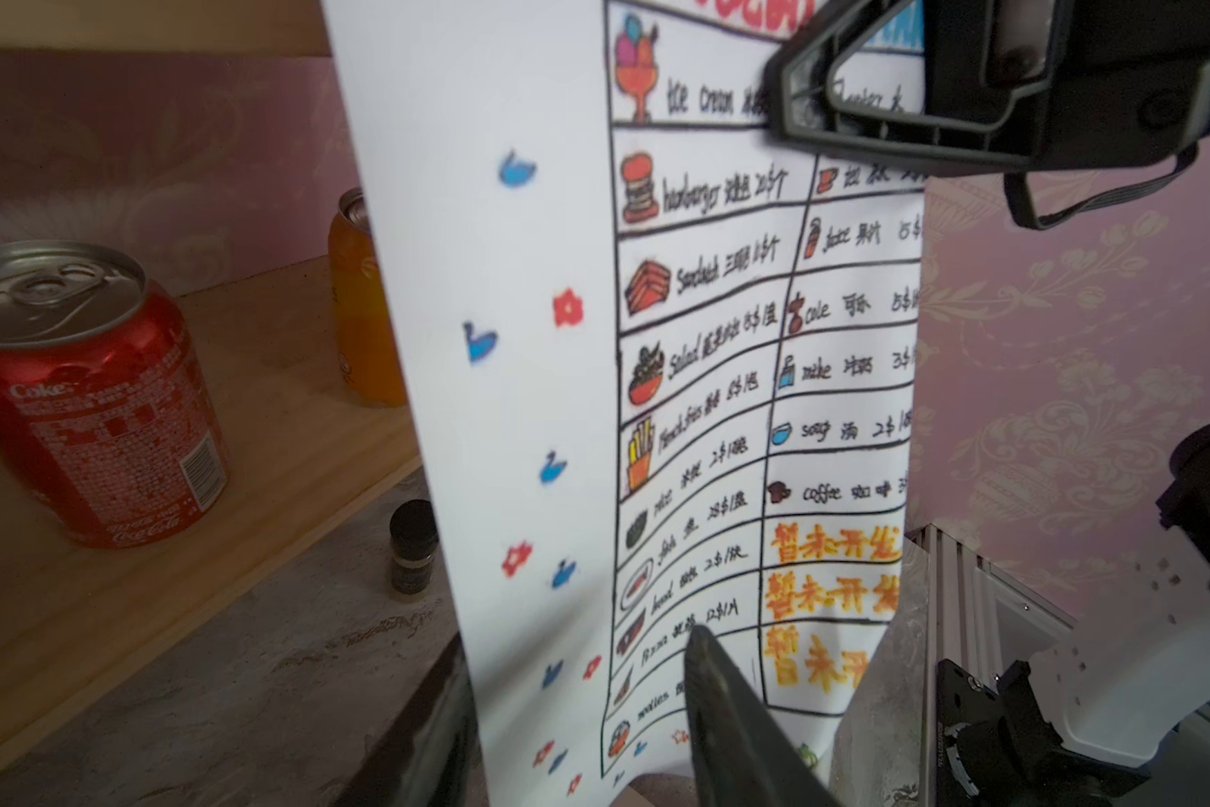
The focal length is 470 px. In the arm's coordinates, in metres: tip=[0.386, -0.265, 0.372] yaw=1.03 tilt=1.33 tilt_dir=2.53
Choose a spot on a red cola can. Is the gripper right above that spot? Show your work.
Red cola can: at (61, 356)
Where the gripper would land: (564, 678)
Gap right in the image ≈ -0.161 m
Gap up in the image ≈ 0.077 m
Image right, in the arm's axes = (cos(yaw), sin(yaw)) = (cos(1.03), sin(1.03)) = (0.515, 0.857)
Image up, in the arm's axes = (-sin(yaw), cos(yaw)) = (-0.857, 0.515)
Move = gap right * image right + gap up * image up = -0.161 * (0.515, 0.857) + 0.077 * (-0.857, 0.515) = (-0.149, -0.098) m
Target = tip + move = (0.386, -0.265) + (-0.149, -0.098) = (0.237, -0.363) m
Distance to move = sqrt((-0.149)^2 + (-0.098)^2) = 0.178 m
Lined up (within 0.02 m)? 0.178 >= 0.02, so no
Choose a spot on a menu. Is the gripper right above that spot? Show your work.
Menu: at (655, 278)
Where the gripper would land: (564, 678)
Gap right in the image ≈ -0.001 m
Gap up in the image ≈ 0.046 m
Image right, in the arm's axes = (cos(yaw), sin(yaw)) = (cos(1.03), sin(1.03)) = (0.515, 0.857)
Image up, in the arm's axes = (-sin(yaw), cos(yaw)) = (-0.857, 0.515)
Move = gap right * image right + gap up * image up = -0.001 * (0.515, 0.857) + 0.046 * (-0.857, 0.515) = (-0.040, 0.023) m
Target = tip + move = (0.386, -0.265) + (-0.040, 0.023) = (0.346, -0.242) m
Distance to move = sqrt((-0.040)^2 + 0.023^2) = 0.046 m
Lined up (within 0.02 m)? 0.046 >= 0.02, so no
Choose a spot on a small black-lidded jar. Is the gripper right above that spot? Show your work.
Small black-lidded jar: at (411, 569)
Where the gripper would land: (564, 678)
Gap right in the image ≈ -0.067 m
Gap up in the image ≈ 0.160 m
Image right, in the arm's axes = (cos(yaw), sin(yaw)) = (cos(1.03), sin(1.03)) = (0.515, 0.857)
Image up, in the arm's axes = (-sin(yaw), cos(yaw)) = (-0.857, 0.515)
Move = gap right * image right + gap up * image up = -0.067 * (0.515, 0.857) + 0.160 * (-0.857, 0.515) = (-0.172, 0.025) m
Target = tip + move = (0.386, -0.265) + (-0.172, 0.025) = (0.214, -0.240) m
Distance to move = sqrt((-0.172)^2 + 0.025^2) = 0.174 m
Lined up (within 0.02 m)? 0.174 >= 0.02, so no
